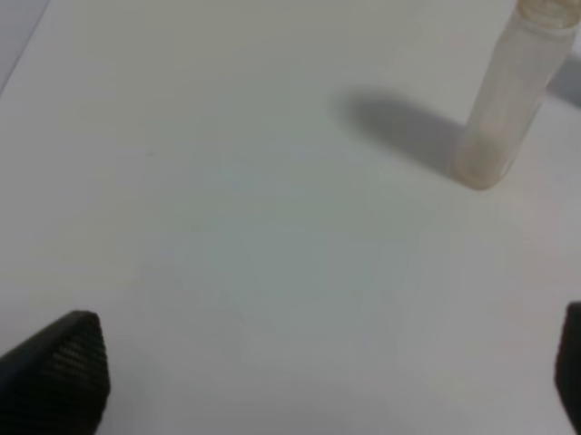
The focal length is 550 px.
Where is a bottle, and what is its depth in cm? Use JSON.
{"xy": [507, 99], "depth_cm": 35.4}
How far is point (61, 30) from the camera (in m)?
0.514
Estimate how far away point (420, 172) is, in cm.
40.7
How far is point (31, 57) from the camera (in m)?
0.485
